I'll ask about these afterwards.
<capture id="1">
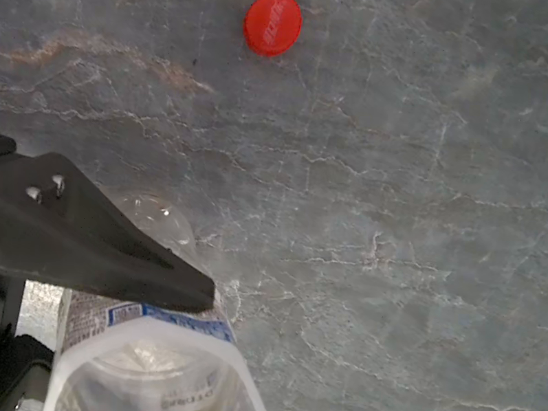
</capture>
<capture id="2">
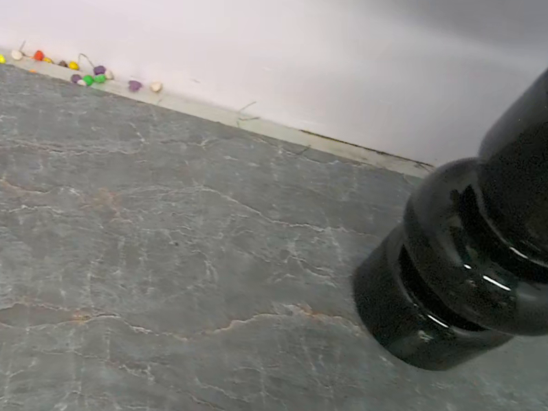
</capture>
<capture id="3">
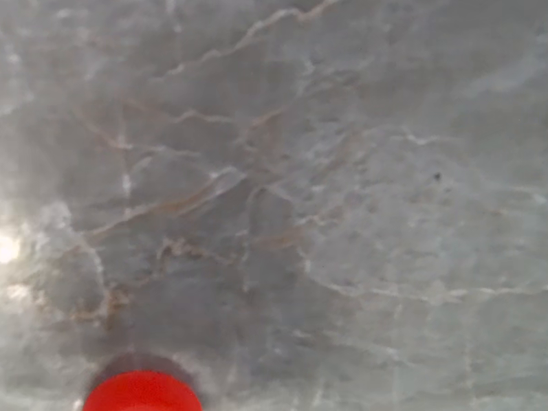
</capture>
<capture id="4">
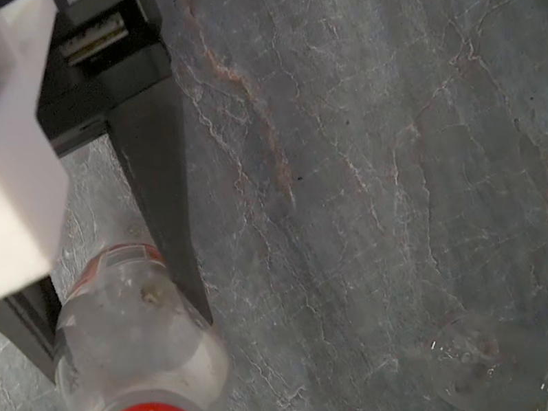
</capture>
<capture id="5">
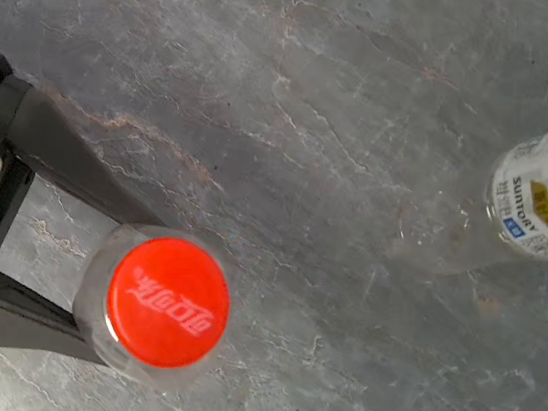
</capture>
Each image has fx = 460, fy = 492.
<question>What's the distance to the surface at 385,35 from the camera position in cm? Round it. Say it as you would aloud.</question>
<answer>forty-five centimetres</answer>
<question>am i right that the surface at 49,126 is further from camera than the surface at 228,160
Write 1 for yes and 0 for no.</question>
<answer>0</answer>
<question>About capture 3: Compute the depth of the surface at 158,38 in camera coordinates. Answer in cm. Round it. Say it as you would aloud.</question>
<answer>eight centimetres</answer>
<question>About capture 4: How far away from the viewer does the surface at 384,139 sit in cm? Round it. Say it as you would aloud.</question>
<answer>thirty-eight centimetres</answer>
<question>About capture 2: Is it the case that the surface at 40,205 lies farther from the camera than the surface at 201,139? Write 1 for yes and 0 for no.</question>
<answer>0</answer>
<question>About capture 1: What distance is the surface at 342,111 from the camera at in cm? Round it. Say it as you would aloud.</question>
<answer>twenty-nine centimetres</answer>
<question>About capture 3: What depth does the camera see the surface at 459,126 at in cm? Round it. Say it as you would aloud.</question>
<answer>ten centimetres</answer>
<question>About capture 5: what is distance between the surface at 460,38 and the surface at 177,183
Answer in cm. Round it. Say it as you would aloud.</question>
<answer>twenty-seven centimetres</answer>
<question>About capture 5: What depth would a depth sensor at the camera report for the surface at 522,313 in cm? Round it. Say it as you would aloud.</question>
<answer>forty-three centimetres</answer>
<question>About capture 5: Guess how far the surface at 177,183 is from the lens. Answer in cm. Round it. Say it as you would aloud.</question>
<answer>thirty-six centimetres</answer>
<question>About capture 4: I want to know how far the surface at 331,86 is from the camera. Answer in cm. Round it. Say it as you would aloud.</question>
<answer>thirty-seven centimetres</answer>
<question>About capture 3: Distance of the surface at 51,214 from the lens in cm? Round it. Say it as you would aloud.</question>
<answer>eight centimetres</answer>
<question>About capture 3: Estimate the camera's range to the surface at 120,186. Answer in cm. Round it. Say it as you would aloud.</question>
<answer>eight centimetres</answer>
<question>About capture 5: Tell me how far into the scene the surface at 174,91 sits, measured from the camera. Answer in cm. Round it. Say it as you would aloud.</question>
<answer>thirty-eight centimetres</answer>
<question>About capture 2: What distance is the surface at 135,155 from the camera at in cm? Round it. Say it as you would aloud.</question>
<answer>thirty-eight centimetres</answer>
